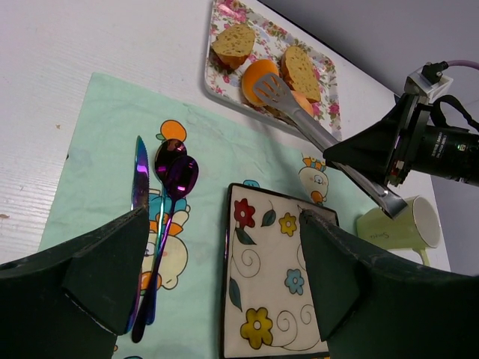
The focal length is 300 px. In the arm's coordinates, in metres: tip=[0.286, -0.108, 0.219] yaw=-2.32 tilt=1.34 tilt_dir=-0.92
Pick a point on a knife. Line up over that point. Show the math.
Knife: at (140, 191)
Spot straight below the gripper: (119, 261)
Offset right in the picture ≈ 0.011 m
Offset up in the picture ≈ 0.080 m
Picture right, in the arm's axes = (cos(yaw), sin(yaw)) = (cos(-2.32), sin(-2.32)) = (-0.681, -0.732)
Picture up, in the arm's axes = (-sin(yaw), cos(yaw)) = (0.732, -0.681)
Move = offset right × picture right + offset up × picture up = 0.011 × (-0.681, -0.732) + 0.080 × (0.732, -0.681) = (0.051, -0.063) m
New position = tip + move = (0.286, -0.108) + (0.051, -0.063) = (0.337, -0.171) m
Length of the move = √(0.051² + (-0.063)²) = 0.081 m
Already lined up (within 0.02 m)? 0.081 ≥ 0.02, so no
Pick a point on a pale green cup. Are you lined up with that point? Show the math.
Pale green cup: at (415, 231)
Spot straight below the gripper: (119, 261)
Offset right in the picture ≈ 0.387 m
Offset up in the picture ≈ 0.060 m
Picture right, in the arm's axes = (cos(yaw), sin(yaw)) = (cos(-2.32), sin(-2.32)) = (-0.681, -0.732)
Picture up, in the arm's axes = (-sin(yaw), cos(yaw)) = (0.732, -0.681)
Move = offset right × picture right + offset up × picture up = 0.387 × (-0.681, -0.732) + 0.060 × (0.732, -0.681) = (-0.220, -0.324) m
New position = tip + move = (0.286, -0.108) + (-0.220, -0.324) = (0.066, -0.432) m
Length of the move = √((-0.220)² + (-0.324)²) = 0.392 m
Lined up (within 0.02 m)? 0.392 ≥ 0.02, so no
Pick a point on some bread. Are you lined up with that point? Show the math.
Bread: at (233, 44)
Spot straight below the gripper: (119, 261)
Offset right in the picture ≈ 0.107 m
Offset up in the picture ≈ 0.327 m
Picture right, in the arm's axes = (cos(yaw), sin(yaw)) = (cos(-2.32), sin(-2.32)) = (-0.681, -0.732)
Picture up, in the arm's axes = (-sin(yaw), cos(yaw)) = (0.732, -0.681)
Move = offset right × picture right + offset up × picture up = 0.107 × (-0.681, -0.732) + 0.327 × (0.732, -0.681) = (0.166, -0.301) m
New position = tip + move = (0.286, -0.108) + (0.166, -0.301) = (0.452, -0.409) m
Length of the move = √(0.166² + (-0.301)²) = 0.344 m
Lined up (within 0.02 m)? 0.344 ≥ 0.02, so no
